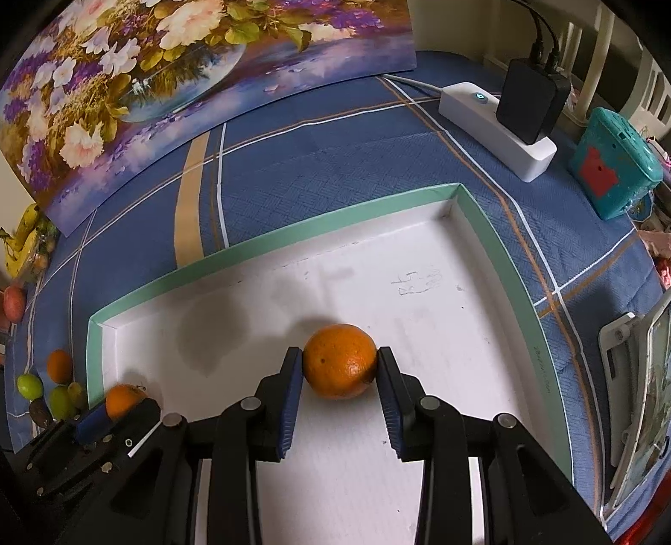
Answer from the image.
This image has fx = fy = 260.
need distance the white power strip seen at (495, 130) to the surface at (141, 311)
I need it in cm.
Approx. 31.5 centimeters.

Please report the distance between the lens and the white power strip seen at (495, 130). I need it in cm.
Approx. 16.4 centimeters.

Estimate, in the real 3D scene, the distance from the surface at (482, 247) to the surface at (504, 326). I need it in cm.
Approx. 4.7 centimeters.

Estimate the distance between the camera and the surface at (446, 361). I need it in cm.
Approx. 12.4 centimeters.

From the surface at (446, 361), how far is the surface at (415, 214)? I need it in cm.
Approx. 8.7 centimeters.

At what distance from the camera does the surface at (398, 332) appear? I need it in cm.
Approx. 13.5 centimeters.

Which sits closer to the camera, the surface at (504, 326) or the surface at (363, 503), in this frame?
The surface at (363, 503).

